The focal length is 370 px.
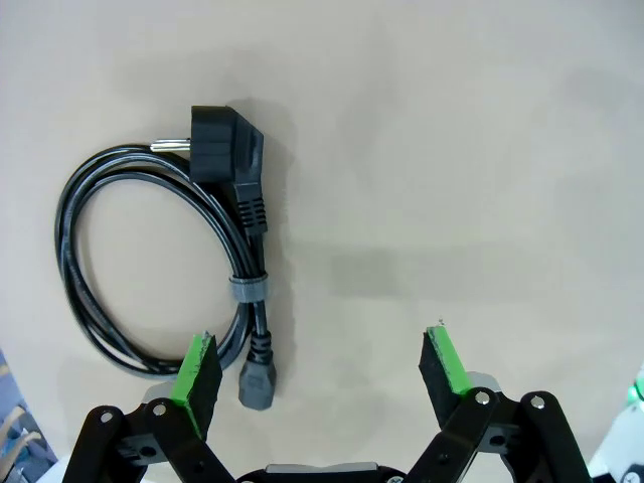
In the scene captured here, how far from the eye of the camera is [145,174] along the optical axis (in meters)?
0.18

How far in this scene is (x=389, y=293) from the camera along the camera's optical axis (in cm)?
20.1

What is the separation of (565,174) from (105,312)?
308mm

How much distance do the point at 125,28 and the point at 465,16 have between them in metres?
0.19

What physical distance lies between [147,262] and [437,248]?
172mm

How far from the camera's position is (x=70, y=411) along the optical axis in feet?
0.89

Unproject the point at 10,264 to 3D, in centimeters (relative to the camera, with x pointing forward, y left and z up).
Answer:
(22.4, 25.8, -1.4)

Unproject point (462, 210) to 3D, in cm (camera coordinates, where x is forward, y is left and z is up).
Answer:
(18.4, -7.5, 2.0)

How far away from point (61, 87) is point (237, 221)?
0.510 feet

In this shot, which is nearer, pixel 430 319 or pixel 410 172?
pixel 410 172

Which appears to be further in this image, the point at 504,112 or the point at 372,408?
the point at 372,408

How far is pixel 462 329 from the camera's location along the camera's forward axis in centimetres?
20.5

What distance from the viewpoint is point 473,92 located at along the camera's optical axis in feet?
0.54

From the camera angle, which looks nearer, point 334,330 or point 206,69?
point 206,69

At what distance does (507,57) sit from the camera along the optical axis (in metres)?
0.16

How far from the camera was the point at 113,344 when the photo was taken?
226mm

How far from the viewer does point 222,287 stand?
0.686ft

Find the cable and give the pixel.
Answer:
(250, 288)
